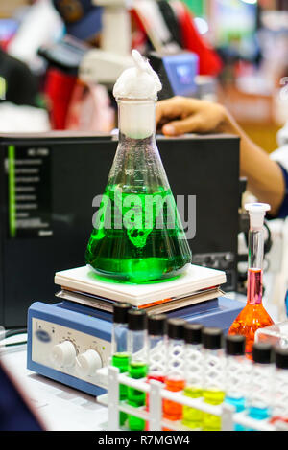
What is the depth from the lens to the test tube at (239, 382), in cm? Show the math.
Edge pixels: (237, 335), (237, 430)
Physical span across the line of sight ≈ 8.4 cm
Span in the image = 430 - 335 = 95 px
Focal length ≈ 1270 px
Distance = focal length · physical span / span in the image = 1270 · 8.4 / 95 = 112.3 cm
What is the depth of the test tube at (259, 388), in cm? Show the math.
Edge pixels: (266, 343), (259, 425)
Physical span across the line of sight ≈ 7.1 cm
Span in the image = √((266 - 259)² + (425 - 343)²) = 82 px
Distance = focal length · physical span / span in the image = 1270 · 7.1 / 82 = 110.0 cm
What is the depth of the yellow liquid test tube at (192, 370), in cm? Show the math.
Edge pixels: (193, 323), (191, 428)
Physical span across the line of sight ≈ 9.4 cm
Span in the image = √((193 - 191)² + (428 - 323)²) = 105 px
Distance = focal length · physical span / span in the image = 1270 · 9.4 / 105 = 113.7 cm
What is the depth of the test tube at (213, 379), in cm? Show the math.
Edge pixels: (213, 328), (213, 430)
Physical span across the line of sight ≈ 9.1 cm
Span in the image = 430 - 328 = 102 px
Distance = focal length · physical span / span in the image = 1270 · 9.1 / 102 = 113.3 cm
